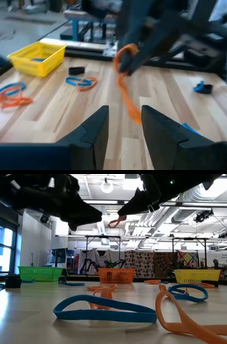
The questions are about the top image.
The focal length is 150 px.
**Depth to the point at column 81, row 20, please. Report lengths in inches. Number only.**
59.5

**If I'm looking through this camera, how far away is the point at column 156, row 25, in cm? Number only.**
15.4

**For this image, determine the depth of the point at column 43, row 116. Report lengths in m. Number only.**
0.330

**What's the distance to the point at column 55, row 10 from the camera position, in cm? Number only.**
517.9

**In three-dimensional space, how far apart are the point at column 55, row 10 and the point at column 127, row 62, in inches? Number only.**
235.3

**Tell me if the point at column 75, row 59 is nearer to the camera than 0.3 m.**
no

